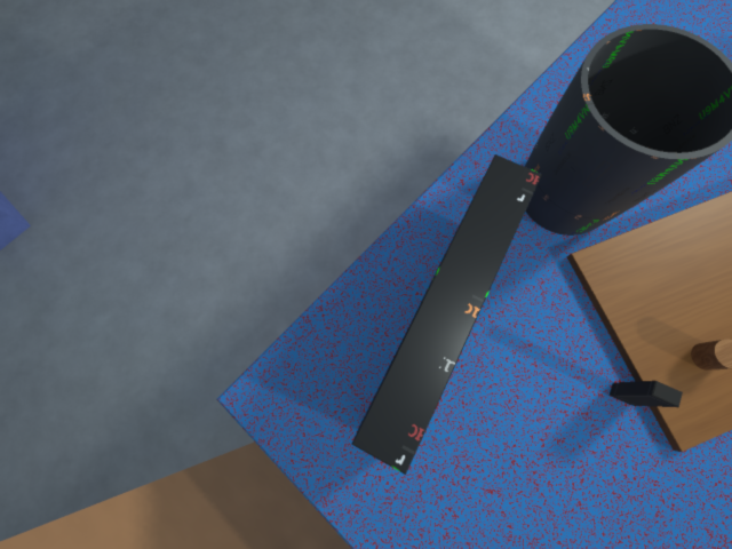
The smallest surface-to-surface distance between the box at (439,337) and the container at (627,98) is 0.040 m.
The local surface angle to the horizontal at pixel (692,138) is 89 deg.
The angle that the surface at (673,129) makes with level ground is 88 deg.
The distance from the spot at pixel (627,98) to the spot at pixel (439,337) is 0.278 m.
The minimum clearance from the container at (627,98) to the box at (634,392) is 0.137 m.
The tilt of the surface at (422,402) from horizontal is 0 deg.
